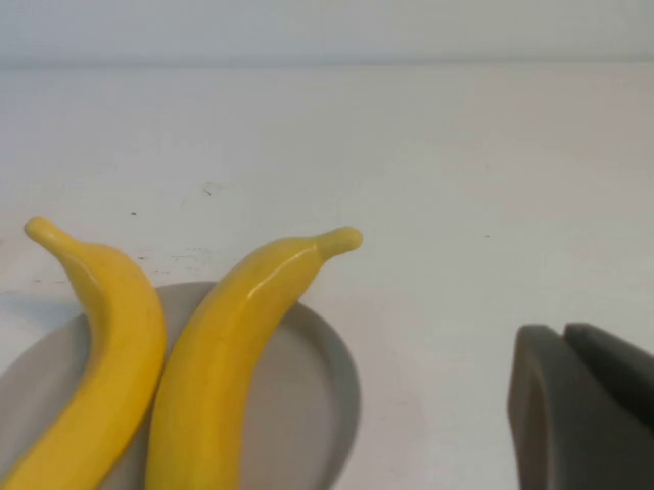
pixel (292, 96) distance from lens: 69.5 centimetres
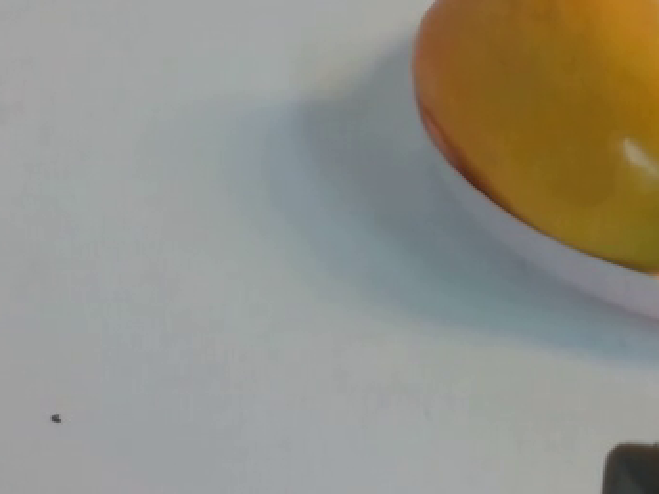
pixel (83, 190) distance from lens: 34.6 centimetres
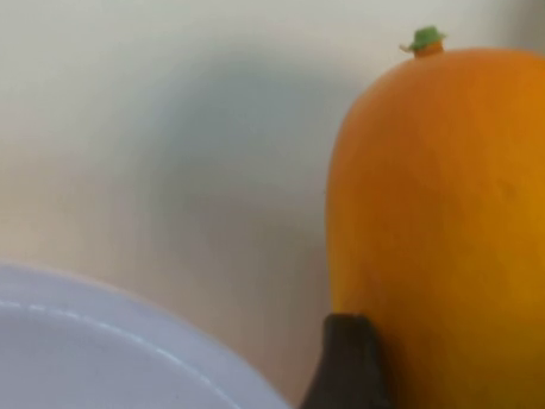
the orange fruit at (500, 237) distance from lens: 9.0 centimetres
